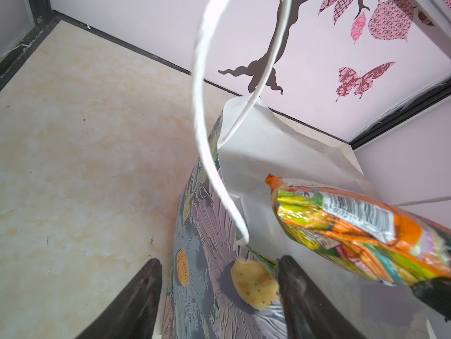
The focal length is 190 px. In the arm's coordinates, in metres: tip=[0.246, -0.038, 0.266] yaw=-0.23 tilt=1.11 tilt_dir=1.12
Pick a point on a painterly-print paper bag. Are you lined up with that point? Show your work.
Painterly-print paper bag: at (207, 311)
Spot straight below the gripper: (147, 291)
Error right in the picture ≈ 0.013 m
Error up in the picture ≈ -0.017 m
Picture right, in the arm's axes = (cos(yaw), sin(yaw)) = (cos(-0.23), sin(-0.23)) = (0.974, -0.228)
Picture up, in the arm's axes = (-sin(yaw), cos(yaw)) = (0.228, 0.974)
Move = error right * picture right + error up * picture up = 0.013 * (0.974, -0.228) + (-0.017) * (0.228, 0.974) = (0.009, -0.020) m
Target = tip + move = (0.246, -0.038) + (0.009, -0.020) = (0.255, -0.058) m
Distance to move = sqrt(0.009^2 + (-0.020)^2) = 0.022 m
Lined up (within 0.02 m)? 0.022 >= 0.02, so no
